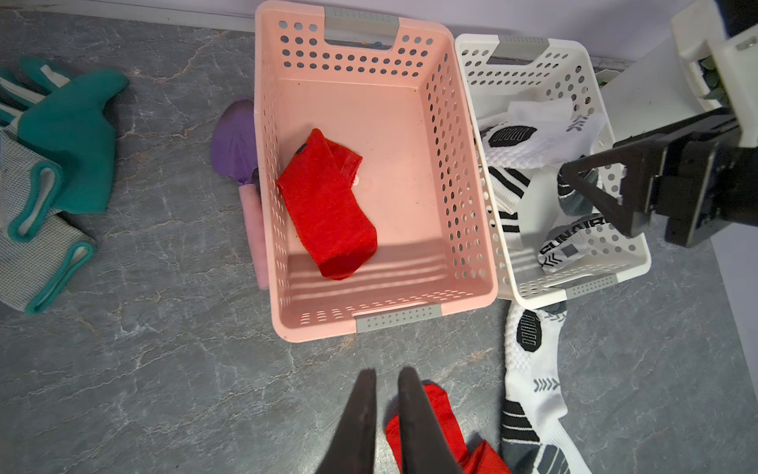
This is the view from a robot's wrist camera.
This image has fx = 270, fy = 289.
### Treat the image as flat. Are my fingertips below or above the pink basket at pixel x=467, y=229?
below

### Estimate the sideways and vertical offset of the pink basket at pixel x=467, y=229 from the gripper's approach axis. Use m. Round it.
0.10 m right, 0.04 m down

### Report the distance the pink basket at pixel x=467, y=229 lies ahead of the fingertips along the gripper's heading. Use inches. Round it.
roughly 8 in

